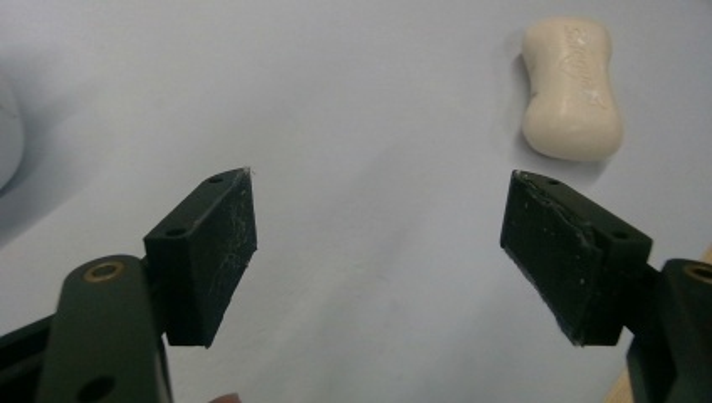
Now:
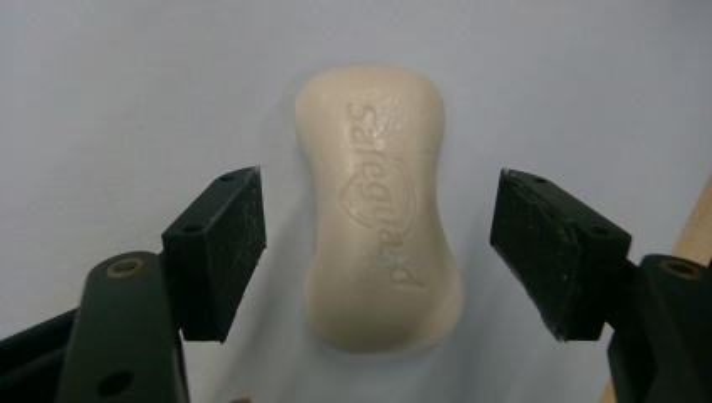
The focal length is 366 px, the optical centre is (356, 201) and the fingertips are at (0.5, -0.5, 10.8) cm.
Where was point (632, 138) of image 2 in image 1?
out of view
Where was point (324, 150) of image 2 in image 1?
[548, 46]
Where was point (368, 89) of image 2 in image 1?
[576, 22]
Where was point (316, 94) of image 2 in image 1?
[544, 23]
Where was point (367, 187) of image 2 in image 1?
[575, 61]
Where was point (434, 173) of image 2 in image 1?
[608, 62]
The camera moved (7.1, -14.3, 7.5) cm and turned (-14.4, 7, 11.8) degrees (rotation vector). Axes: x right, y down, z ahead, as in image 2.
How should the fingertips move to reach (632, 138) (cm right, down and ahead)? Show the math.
Same point in image 1: out of view, so can't triangulate
Depth by eye ≈ 14.9 cm
Right of the camera ≈ 11.4 cm
Down from the camera ≈ -2.6 cm
From the fingertips = (right, down, depth) − fingertips = (11.4, -2.6, 14.9) − (0.5, -0.5, 10.8) = (10.9, -2.1, 4.1) cm
Between the fingers? no
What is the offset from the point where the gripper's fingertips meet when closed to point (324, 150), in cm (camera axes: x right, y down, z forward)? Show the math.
Same point in image 1: (548, 46)
Lens distortion: small
Without the rotation = (548, 46) rotated by (14.4, -7, -11.8) degrees = (472, -103)
Parallax in y = -103 − 150 = -253 px
Pixels from centre = -103 − 201 = -304 px
Depth = (focal length × move down − pixels from centre × move ahead) ÷ parallax = (366 × (-14.3) − (-304) × 7.5) ÷ (-253) = (-5233.8 − (-2280)) ÷ (-253) = -2953.8 ÷ (-253) = 11.7 cm
Right of the camera = (x − centre x) × depth ÷ focal length = (324 − 356) × 11.7 ÷ 366 = -1.0 cm
Down from the camera = (y − centre y) × depth ÷ focal length = (150 − 201) × 11.7 ÷ 366 = -1.6 cm
From the fingertips = (right, down, depth) − fingertips = (-1.0, -1.6, 11.7) − (0.5, -0.5, 10.8) = (-1.5, -1.1, 0.9) cm
Between the fingers? maybe
